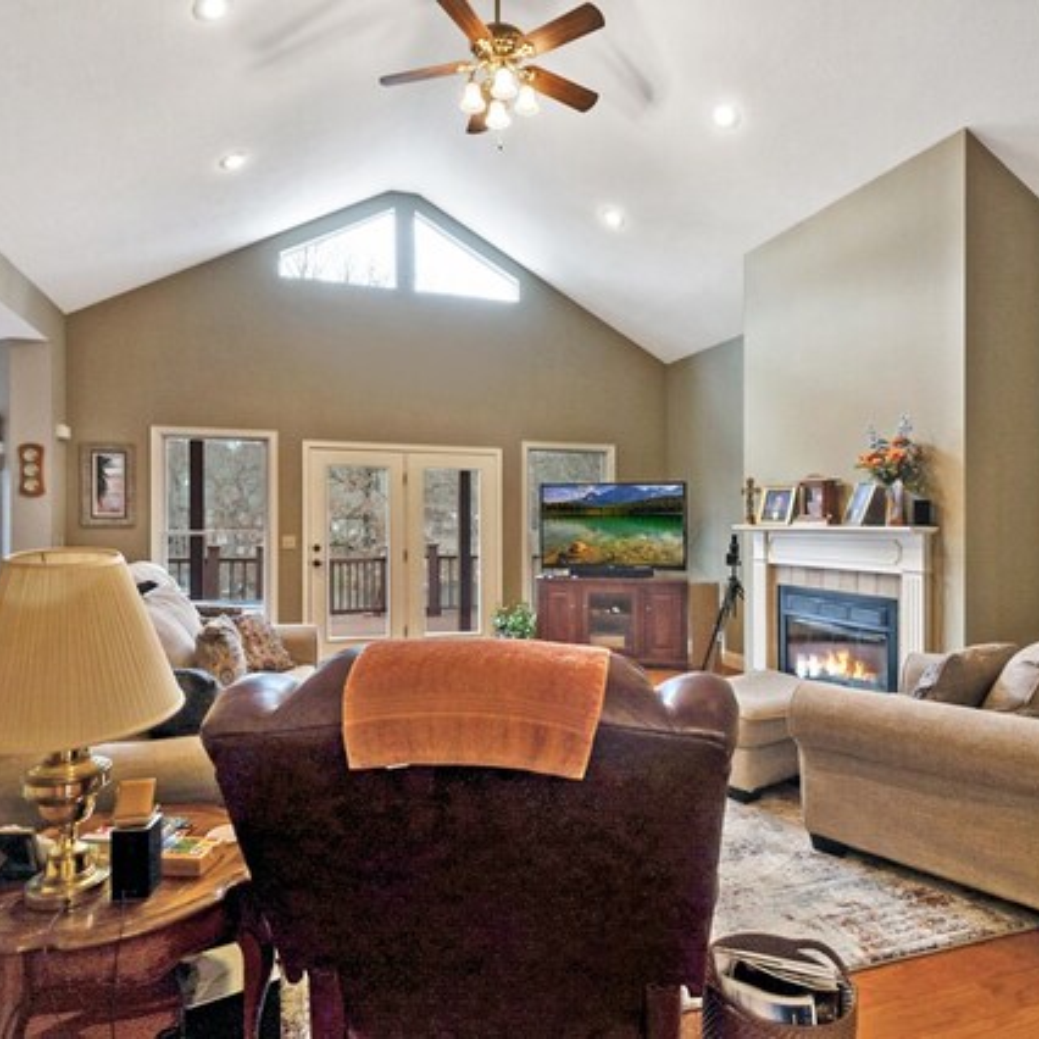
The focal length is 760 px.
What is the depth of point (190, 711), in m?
2.281
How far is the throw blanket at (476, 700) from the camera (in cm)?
111.8
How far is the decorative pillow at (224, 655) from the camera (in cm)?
309.2
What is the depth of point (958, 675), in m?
2.654
